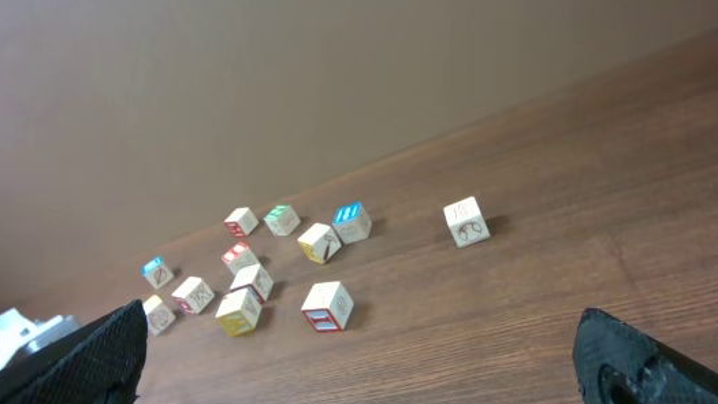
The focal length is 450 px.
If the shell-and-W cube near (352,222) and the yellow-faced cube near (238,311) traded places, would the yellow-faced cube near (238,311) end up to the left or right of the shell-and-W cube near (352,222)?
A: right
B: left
A: right
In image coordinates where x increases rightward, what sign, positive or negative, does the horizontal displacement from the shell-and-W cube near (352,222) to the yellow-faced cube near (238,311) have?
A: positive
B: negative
B: negative
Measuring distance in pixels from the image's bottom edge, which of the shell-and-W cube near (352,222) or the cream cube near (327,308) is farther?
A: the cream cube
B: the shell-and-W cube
B: the shell-and-W cube
